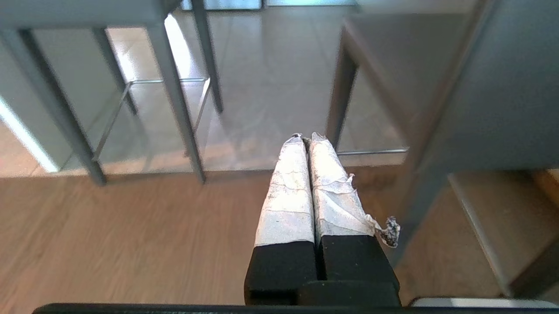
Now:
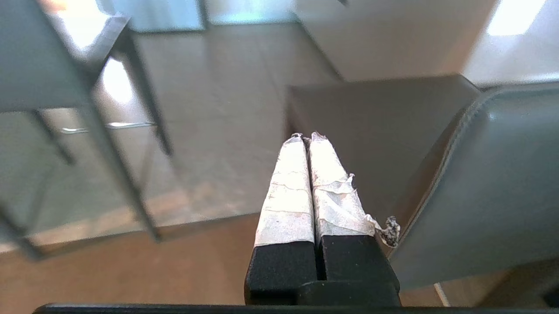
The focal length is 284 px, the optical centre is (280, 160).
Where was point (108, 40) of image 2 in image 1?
out of view
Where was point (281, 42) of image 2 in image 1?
[335, 22]
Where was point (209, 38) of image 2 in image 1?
[265, 17]
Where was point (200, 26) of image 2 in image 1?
[256, 5]
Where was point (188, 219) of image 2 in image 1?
[232, 167]
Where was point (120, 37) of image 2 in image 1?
out of view
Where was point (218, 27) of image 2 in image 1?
[273, 8]
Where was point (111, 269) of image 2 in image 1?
[160, 199]
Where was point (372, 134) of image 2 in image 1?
[426, 45]
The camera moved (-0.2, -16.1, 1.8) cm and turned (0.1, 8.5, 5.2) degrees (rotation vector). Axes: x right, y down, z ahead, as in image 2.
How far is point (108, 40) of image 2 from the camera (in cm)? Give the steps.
Same point in image 1: out of view, so can't triangulate
Depth ≈ 67.2 cm
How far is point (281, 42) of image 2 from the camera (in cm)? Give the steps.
Same point in image 1: (335, 22)
Lens distortion: small
Without the rotation = (335, 22) rotated by (-0.1, -8.5, -5.2) degrees = (280, 22)
Disparity in y = 22 - 42 = -20 px
Pixels from centre = 22 - 160 = -138 px
Depth = (focal length * move down - pixels from centre * move ahead) / disparity = (284 * (-16.1) - (-138) * 1.8) / (-20) = (-4572.4 - (-248.4)) / (-20) = -4324 / (-20) = 216.2 cm
